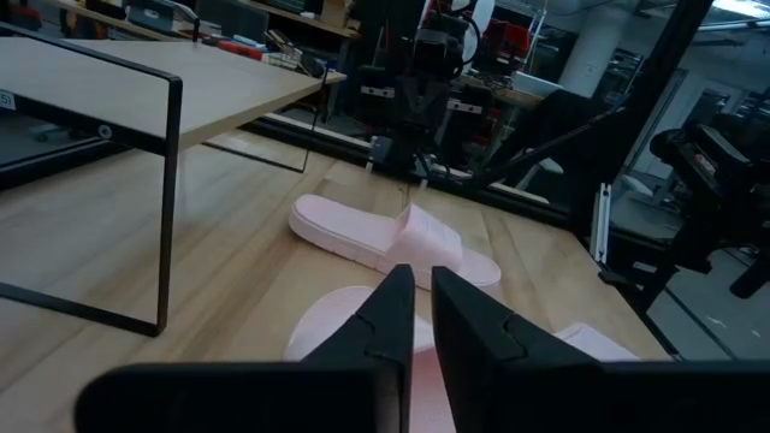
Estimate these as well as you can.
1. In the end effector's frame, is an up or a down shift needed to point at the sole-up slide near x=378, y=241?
down
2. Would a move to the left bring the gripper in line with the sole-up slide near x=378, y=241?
yes
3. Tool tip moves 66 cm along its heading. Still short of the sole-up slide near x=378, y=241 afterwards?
no
